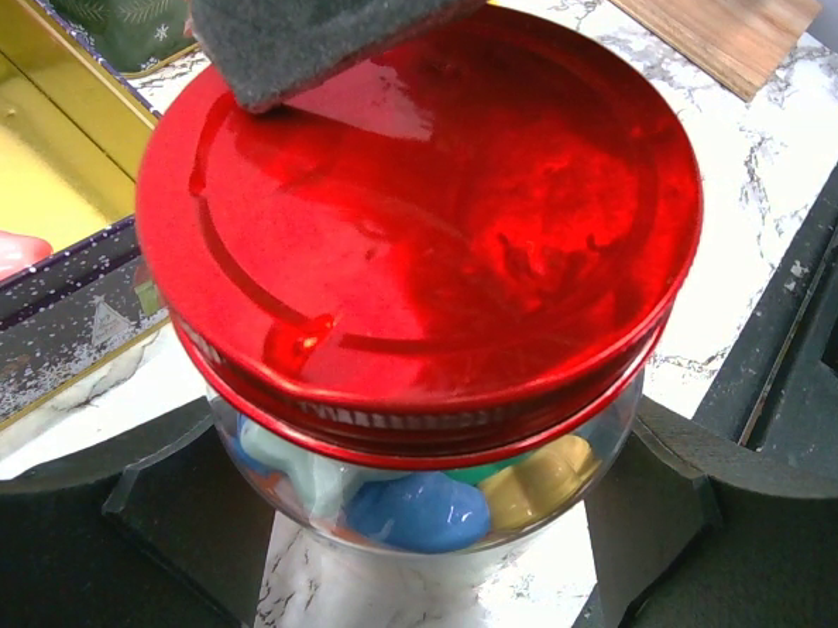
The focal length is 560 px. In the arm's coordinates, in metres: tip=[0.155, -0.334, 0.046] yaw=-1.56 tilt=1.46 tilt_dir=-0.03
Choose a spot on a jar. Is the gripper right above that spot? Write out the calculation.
Jar: at (418, 267)
Where the gripper would land: (431, 366)
Gap right in the picture ≈ -0.025 m
Gap up in the picture ≈ -0.035 m (measured in the arm's xy plane; from this camera angle, the point appears above the landing spot)
Picture right, in the arm's axes = (cos(yaw), sin(yaw)) = (cos(-1.56), sin(-1.56)) = (0.011, -1.000)
Picture up, in the arm's axes = (-sin(yaw), cos(yaw)) = (1.000, 0.011)
Move = gap right × picture right + gap up × picture up = -0.025 × (0.011, -1.000) + (-0.035) × (1.000, 0.011) = (-0.035, 0.025) m
Goal = tip + move = (0.155, -0.334) + (-0.035, 0.025) = (0.120, -0.309) m
Distance to move = √((-0.035)² + 0.025²) = 0.043 m
Lined up (within 0.02 m)? 0.043 ≥ 0.02, so no
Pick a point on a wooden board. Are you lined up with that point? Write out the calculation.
Wooden board: at (731, 14)
Where the gripper would land: (431, 366)
Gap right in the picture ≈ 0.241 m
Gap up in the picture ≈ 0.347 m
Picture right, in the arm's axes = (cos(yaw), sin(yaw)) = (cos(-1.56), sin(-1.56)) = (0.011, -1.000)
Picture up, in the arm's axes = (-sin(yaw), cos(yaw)) = (1.000, 0.011)
Move = gap right × picture right + gap up × picture up = 0.241 × (0.011, -1.000) + 0.347 × (1.000, 0.011) = (0.350, -0.237) m
Goal = tip + move = (0.155, -0.334) + (0.350, -0.237) = (0.505, -0.571) m
Distance to move = √(0.350² + (-0.237)²) = 0.423 m
Lined up (within 0.02 m)? 0.423 ≥ 0.02, so no
